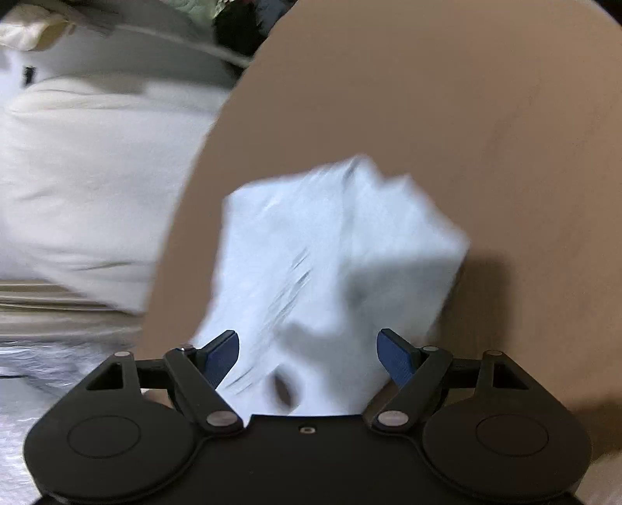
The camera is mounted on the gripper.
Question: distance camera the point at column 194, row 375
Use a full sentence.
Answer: The distance from the camera to the point at column 194, row 375 is 7.5 cm.

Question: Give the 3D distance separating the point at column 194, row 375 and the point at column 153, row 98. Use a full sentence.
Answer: The distance from the point at column 194, row 375 to the point at column 153, row 98 is 74.5 cm.

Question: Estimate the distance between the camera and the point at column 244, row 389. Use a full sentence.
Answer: The camera sees the point at column 244, row 389 at a depth of 27.8 cm.

